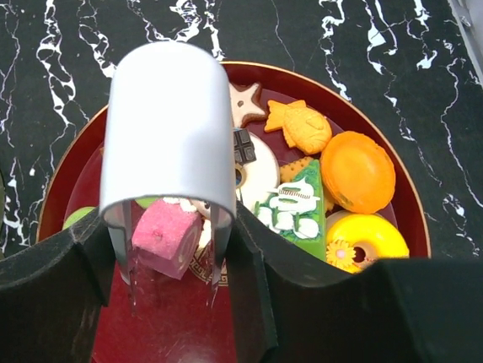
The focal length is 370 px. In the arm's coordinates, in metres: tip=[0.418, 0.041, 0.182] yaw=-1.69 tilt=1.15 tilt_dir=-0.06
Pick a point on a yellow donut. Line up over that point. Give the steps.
Yellow donut: at (366, 232)
Where the gripper would land: (170, 207)
Offset right in the picture ≈ 0.120 m
Offset up in the picture ≈ -0.002 m
Picture right, in the arm's axes = (cos(yaw), sin(yaw)) = (cos(-1.69), sin(-1.69)) = (-0.119, -0.993)
Picture up, in the arm's axes = (-sin(yaw), cos(yaw)) = (0.993, -0.119)
Move = offset right × picture right + offset up × picture up = 0.120 × (-0.119, -0.993) + (-0.002) × (0.993, -0.119) = (-0.016, -0.119) m
Goal = tip + move = (0.418, 0.041) + (-0.016, -0.119) = (0.402, -0.078) m
Distance to move = √((-0.016)² + (-0.119)²) = 0.120 m
Already lined up (within 0.02 m)? 0.120 ≥ 0.02, so no
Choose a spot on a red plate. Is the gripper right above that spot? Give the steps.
Red plate: at (177, 331)
Where the gripper would land: (170, 207)
Offset right in the picture ≈ -0.023 m
Offset up in the picture ≈ -0.074 m
Picture right, in the arm's axes = (cos(yaw), sin(yaw)) = (cos(-1.69), sin(-1.69)) = (-0.119, -0.993)
Picture up, in the arm's axes = (-sin(yaw), cos(yaw)) = (0.993, -0.119)
Move = offset right × picture right + offset up × picture up = -0.023 × (-0.119, -0.993) + (-0.074) × (0.993, -0.119) = (-0.071, 0.032) m
Goal = tip + move = (0.418, 0.041) + (-0.071, 0.032) = (0.347, 0.073) m
Distance to move = √((-0.071)² + 0.032²) = 0.078 m
Lined up (within 0.02 m)? 0.078 ≥ 0.02, so no
